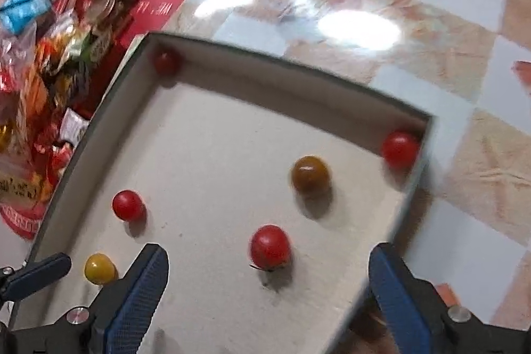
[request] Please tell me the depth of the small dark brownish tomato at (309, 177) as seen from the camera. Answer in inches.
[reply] It's 6.6 inches away.
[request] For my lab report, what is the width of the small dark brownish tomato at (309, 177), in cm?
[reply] 2.1 centimeters wide.
